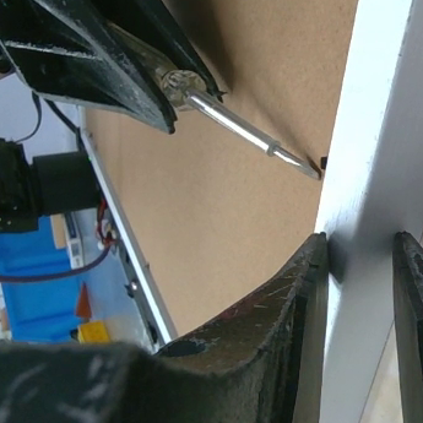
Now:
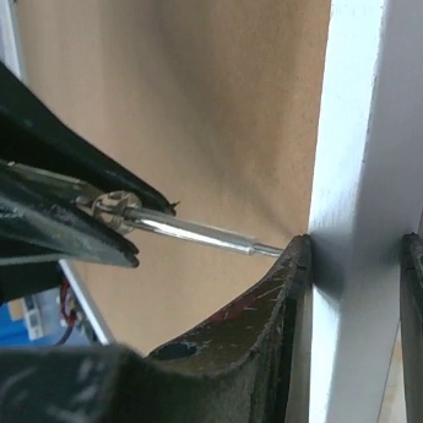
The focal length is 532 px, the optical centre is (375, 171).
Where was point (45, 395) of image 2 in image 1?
on the gripper
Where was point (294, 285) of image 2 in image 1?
on the gripper
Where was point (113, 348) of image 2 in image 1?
on the gripper
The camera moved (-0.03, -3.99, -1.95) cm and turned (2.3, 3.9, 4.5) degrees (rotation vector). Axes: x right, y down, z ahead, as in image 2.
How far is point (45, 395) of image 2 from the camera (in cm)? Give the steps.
Match in image 1: it moves with the camera, so can't triangulate
Depth by eye: about 3.2 cm
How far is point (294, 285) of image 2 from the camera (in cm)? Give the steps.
Match in image 1: it moves with the camera, so can't triangulate
Depth by eye: about 10.5 cm
